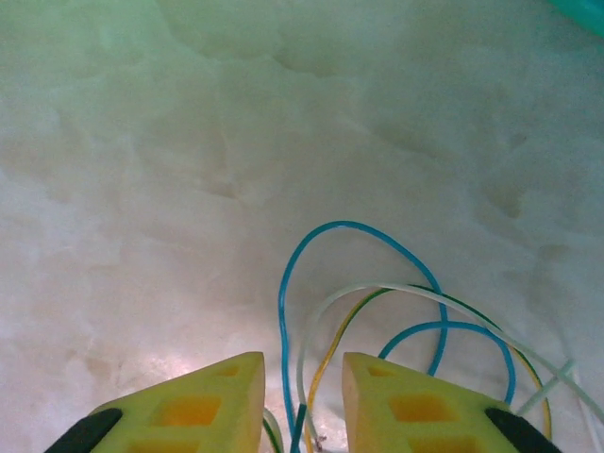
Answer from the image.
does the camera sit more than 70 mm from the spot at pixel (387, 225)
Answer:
Yes
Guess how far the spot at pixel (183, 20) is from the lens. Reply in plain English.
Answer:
Looks like 114 mm.
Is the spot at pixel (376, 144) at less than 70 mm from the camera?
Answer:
No
